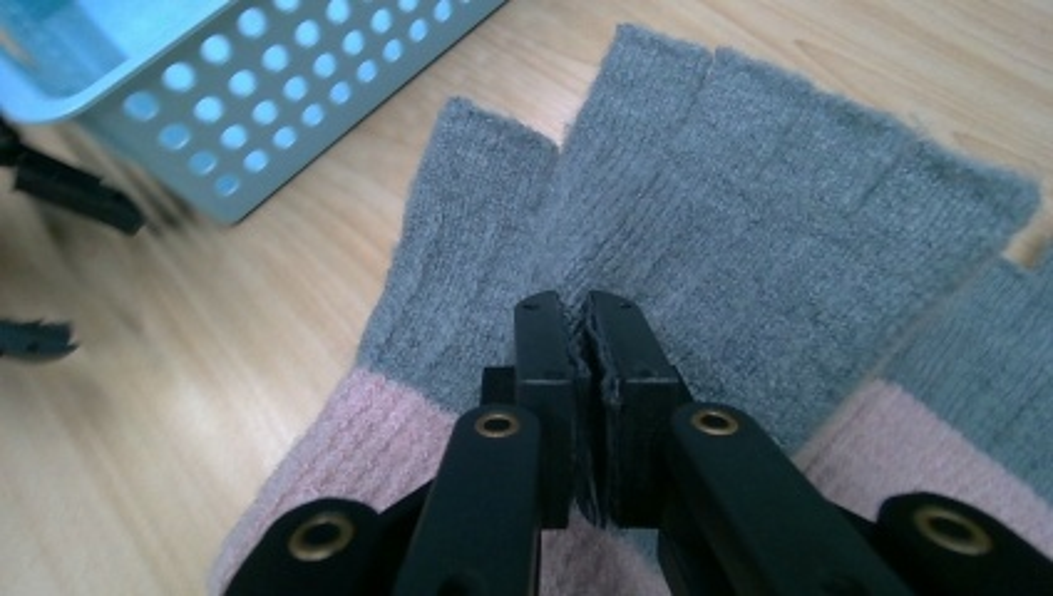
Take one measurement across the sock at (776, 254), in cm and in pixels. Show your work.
Actual size: about 13.5 cm
Edges: (562, 155), (916, 319)
Apparent size = sqrt((916 - 562)^2 + (319 - 155)^2) = 390 px
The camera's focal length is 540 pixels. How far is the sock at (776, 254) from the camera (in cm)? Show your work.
Distance from the camera = focal length * actual size / apparent size = 540 * 13.5 / 390 = 18.7 cm
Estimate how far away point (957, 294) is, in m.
0.183
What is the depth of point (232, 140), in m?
0.204
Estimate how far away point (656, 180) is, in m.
0.202
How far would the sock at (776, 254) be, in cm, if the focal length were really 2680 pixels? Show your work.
Distance from the camera = focal length * actual size / apparent size = 2680 * 13.5 / 390 = 92.8 cm
